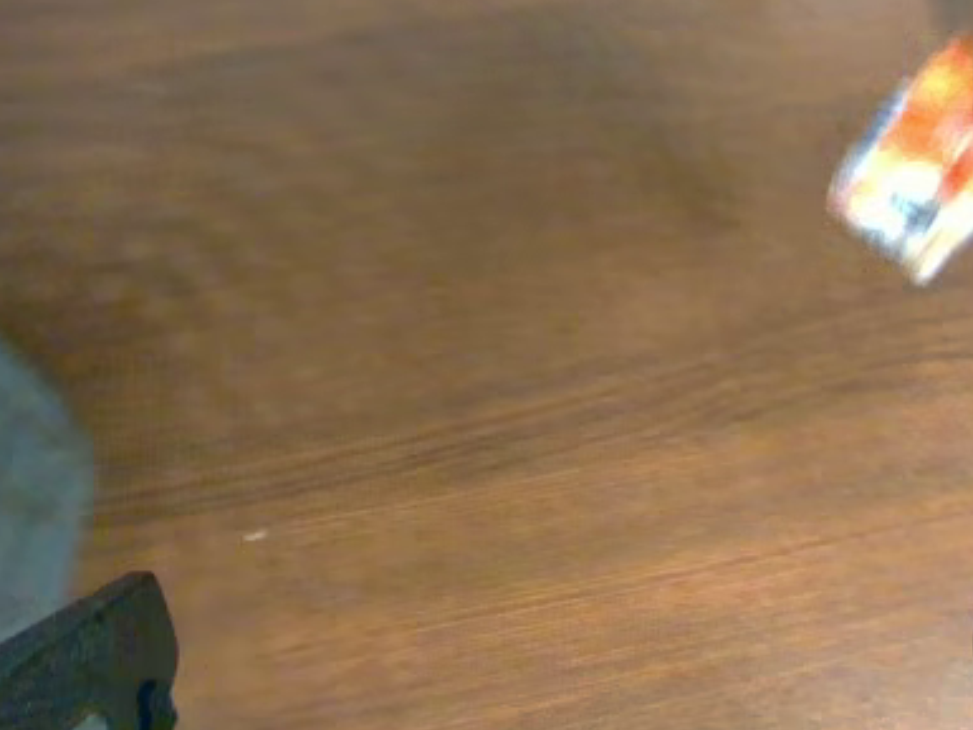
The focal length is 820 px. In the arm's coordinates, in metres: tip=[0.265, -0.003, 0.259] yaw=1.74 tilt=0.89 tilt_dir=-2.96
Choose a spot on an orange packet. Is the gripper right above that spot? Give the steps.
Orange packet: pixel (946, 157)
Where the gripper would land: (584, 675)
Offset right in the image ~ 0.127 m
Offset up in the image ~ 0.165 m
Image right, in the arm's axes = (cos(yaw), sin(yaw)) = (cos(1.74), sin(1.74)) = (-0.168, 0.986)
Image up, in the arm's axes = (-sin(yaw), cos(yaw)) = (-0.986, -0.168)
Move = offset right * image right + offset up * image up = 0.127 * (-0.168, 0.986) + 0.165 * (-0.986, -0.168) = (-0.184, 0.098) m
Goal = tip + move = (0.265, -0.003) + (-0.184, 0.098) = (0.081, 0.095) m
Distance to move = sqrt((-0.184)**2 + 0.098**2) = 0.208 m
Lined up (within 0.02 m)? 0.208 >= 0.02, so no
